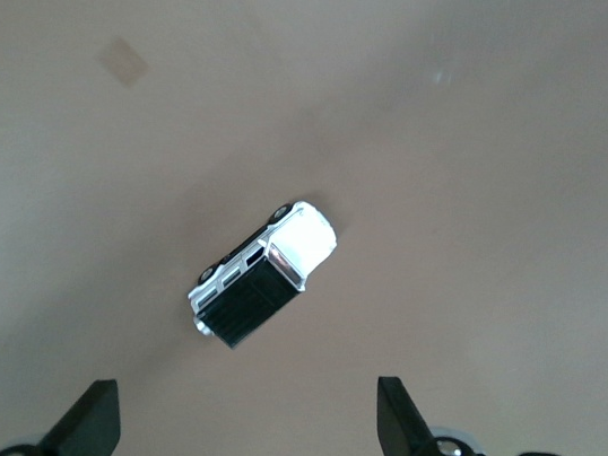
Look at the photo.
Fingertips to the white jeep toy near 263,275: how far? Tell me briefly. Straight-line range from the fingertips to the white jeep toy near 263,275: 0.171 meters.
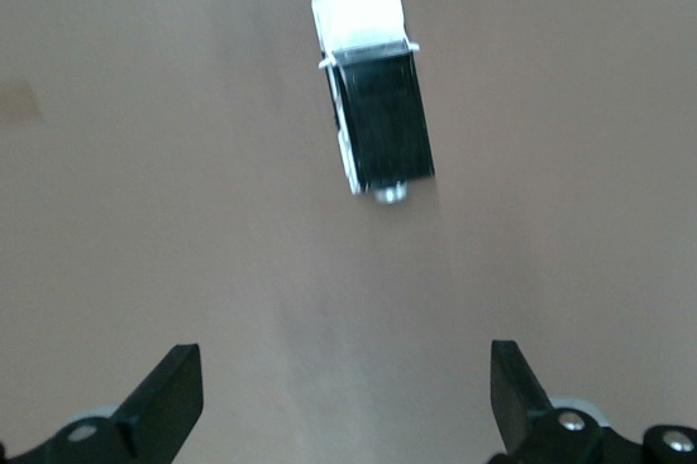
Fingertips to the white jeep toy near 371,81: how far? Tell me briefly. Straight-line range from the fingertips to the white jeep toy near 371,81: 0.147 meters.
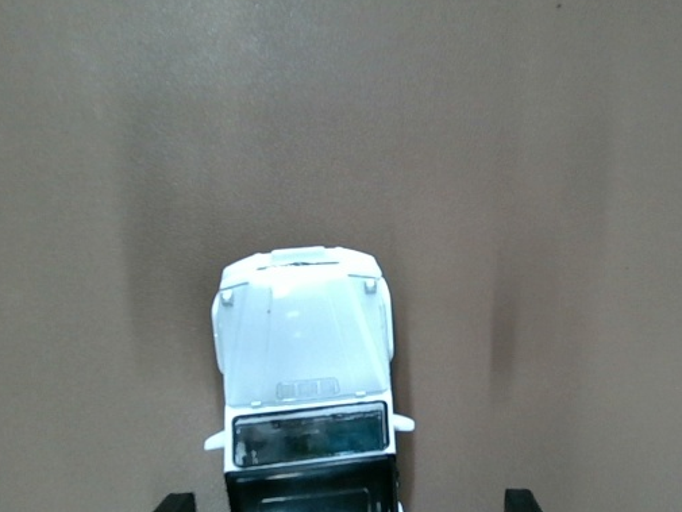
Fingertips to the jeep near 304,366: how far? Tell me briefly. Straight-line range from the fingertips to the jeep near 304,366: 0.051 meters.
